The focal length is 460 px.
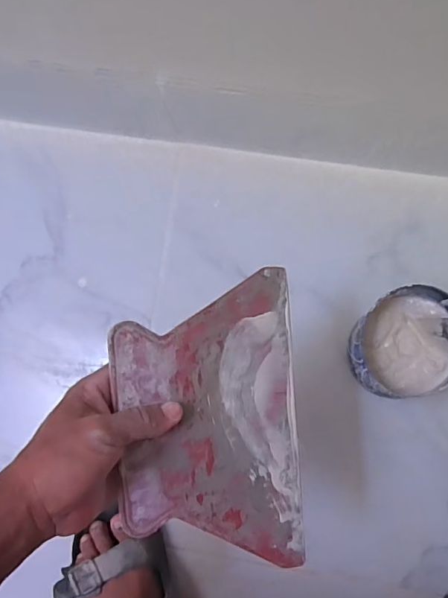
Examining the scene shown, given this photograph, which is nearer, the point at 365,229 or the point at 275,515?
the point at 275,515

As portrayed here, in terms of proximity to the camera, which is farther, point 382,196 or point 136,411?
point 382,196

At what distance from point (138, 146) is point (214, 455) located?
389 mm

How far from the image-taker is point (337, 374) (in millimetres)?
503

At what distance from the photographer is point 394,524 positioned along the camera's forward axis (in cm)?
45.3

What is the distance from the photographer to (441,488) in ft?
1.488

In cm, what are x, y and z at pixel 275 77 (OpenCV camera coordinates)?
(5.7, -21.2, 52.8)

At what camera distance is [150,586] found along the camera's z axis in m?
0.433

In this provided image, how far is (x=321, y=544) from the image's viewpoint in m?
0.460

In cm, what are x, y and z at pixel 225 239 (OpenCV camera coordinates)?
(0.6, -5.7, 54.8)

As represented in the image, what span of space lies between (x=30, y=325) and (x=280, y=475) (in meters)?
0.361

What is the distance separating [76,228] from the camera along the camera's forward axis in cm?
57.3

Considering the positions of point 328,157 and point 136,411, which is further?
point 328,157

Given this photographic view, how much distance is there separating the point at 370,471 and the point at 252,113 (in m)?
0.403

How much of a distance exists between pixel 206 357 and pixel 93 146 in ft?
1.166

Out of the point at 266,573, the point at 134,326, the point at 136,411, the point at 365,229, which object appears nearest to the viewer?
the point at 136,411

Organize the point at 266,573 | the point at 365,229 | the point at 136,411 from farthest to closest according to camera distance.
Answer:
the point at 365,229, the point at 266,573, the point at 136,411

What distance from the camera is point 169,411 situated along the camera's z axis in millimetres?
302

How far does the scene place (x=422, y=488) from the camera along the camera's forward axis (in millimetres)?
457

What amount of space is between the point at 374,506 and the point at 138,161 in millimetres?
467

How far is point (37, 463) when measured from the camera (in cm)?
26.0

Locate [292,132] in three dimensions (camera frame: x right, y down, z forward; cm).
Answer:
(7.9, -16.9, 54.9)

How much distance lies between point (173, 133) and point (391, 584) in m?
0.548
